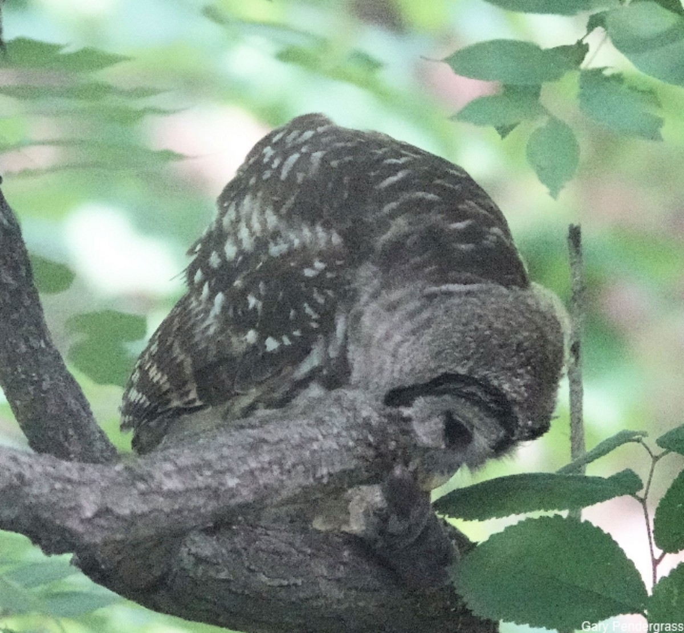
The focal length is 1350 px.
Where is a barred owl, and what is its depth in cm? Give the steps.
Location: (358, 298)
Edge pixels: (187, 281), (560, 322)
Apparent span = √((560 - 187)² + (322 - 281)²) = 375 px
True span ≈ 23.9 cm
Depth = focal length × true span / apparent span = 1350 × 23.9 / 375 = 86.0 cm
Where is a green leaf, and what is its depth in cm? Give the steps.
Location: (534, 493)
Edge pixels: (434, 506), (642, 483)
Apparent span = √((642 - 434)² + (506 - 483)²) = 209 px
True span ≈ 11.3 cm
Depth = focal length × true span / apparent span = 1350 × 11.3 / 209 = 73.0 cm
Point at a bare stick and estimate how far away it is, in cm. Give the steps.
Location: (575, 343)
Edge pixels: (574, 224), (582, 470)
Apparent span = √((582 - 574)² + (470 - 224)²) = 246 px
True span ≈ 16.0 cm
Depth = focal length × true span / apparent span = 1350 × 16.0 / 246 = 87.8 cm
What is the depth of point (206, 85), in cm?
90.6
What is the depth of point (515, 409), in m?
0.787
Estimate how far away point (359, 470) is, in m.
0.696
